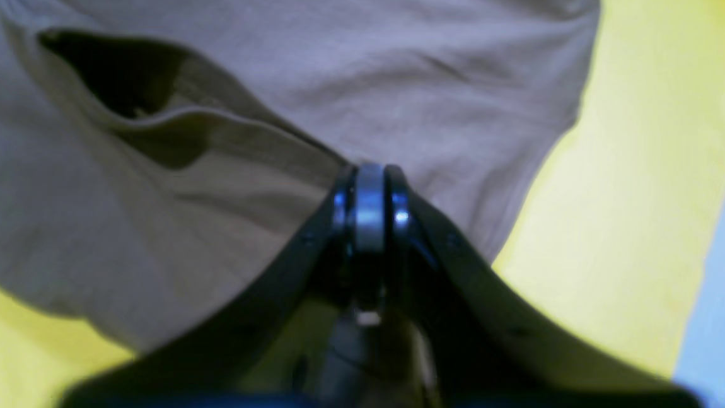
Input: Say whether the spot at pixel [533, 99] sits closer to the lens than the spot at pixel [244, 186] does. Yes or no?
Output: No.
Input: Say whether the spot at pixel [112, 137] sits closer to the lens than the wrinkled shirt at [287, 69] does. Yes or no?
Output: Yes.
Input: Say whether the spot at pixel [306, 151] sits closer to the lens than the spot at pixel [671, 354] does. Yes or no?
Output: Yes.
